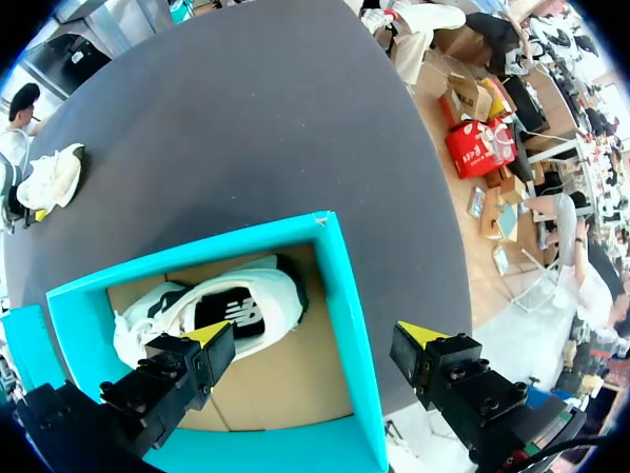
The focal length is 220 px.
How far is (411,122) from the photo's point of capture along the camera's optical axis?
0.316 meters

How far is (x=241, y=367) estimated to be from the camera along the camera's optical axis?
25.9 centimetres

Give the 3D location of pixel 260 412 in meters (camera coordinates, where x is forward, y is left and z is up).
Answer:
(0.253, 0.082, -0.266)

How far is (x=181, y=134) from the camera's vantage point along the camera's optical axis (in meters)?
0.278

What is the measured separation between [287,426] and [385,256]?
1.004 ft

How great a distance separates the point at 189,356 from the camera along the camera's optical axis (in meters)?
0.063

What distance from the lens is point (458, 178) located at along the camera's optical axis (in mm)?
1149

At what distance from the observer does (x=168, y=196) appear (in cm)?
27.0

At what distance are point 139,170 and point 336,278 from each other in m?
0.347

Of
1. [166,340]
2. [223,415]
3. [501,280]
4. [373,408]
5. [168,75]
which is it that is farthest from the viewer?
[501,280]

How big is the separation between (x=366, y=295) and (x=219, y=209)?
228 millimetres

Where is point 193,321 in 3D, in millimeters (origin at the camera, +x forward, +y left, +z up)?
(165, 107, -75)

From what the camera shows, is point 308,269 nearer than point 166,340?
No

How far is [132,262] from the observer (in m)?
0.131

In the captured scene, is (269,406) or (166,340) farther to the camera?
(269,406)

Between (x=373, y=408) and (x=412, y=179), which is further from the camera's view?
(x=412, y=179)

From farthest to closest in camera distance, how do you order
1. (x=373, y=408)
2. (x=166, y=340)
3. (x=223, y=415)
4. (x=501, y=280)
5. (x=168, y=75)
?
(x=501, y=280), (x=168, y=75), (x=223, y=415), (x=373, y=408), (x=166, y=340)

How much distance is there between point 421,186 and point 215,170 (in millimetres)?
303

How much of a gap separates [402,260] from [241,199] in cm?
23.5

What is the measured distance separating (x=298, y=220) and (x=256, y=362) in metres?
0.227

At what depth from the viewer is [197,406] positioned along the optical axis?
59mm

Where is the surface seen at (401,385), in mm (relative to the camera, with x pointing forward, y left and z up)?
(281, -140, -238)

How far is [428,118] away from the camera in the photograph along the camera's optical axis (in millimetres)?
1152
